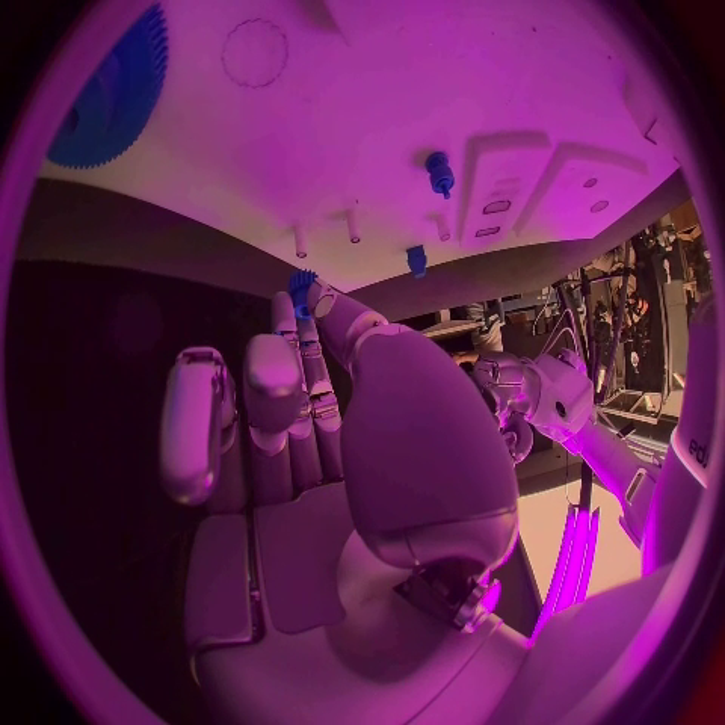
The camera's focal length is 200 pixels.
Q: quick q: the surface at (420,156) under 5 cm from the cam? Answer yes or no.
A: No.
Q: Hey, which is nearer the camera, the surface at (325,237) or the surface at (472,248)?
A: The surface at (325,237).
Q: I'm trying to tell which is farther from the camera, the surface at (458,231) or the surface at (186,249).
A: The surface at (458,231).
